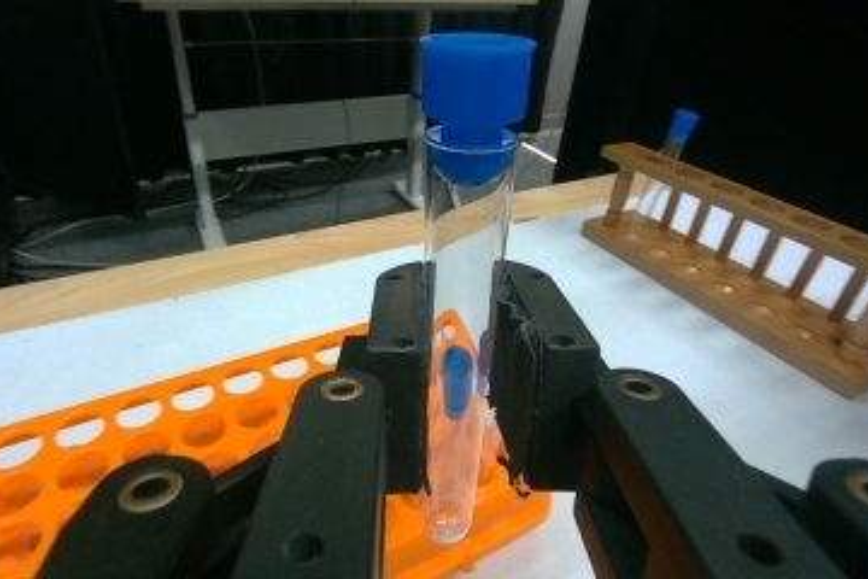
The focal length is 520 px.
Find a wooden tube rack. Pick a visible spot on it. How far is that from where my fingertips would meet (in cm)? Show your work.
Where the fingertips would meet: at (458, 320), depth ≈ 11.2 cm
Wooden tube rack: at (830, 343), depth ≈ 34.5 cm
Forward = object depth − fingertip depth = 34.5 − 11.2 = 23.3 cm
Right of the fingertips ≈ 27.1 cm
Down from the fingertips ≈ 2.9 cm
Total distance = √(forward² + right² + down²) = √(23.3² + 27.1² + 2.9²) = 35.9 cm
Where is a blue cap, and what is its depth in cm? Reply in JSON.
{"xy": [685, 117], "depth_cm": 38.9}
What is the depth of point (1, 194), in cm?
160.6
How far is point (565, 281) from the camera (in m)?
0.421
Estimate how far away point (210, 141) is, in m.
1.589
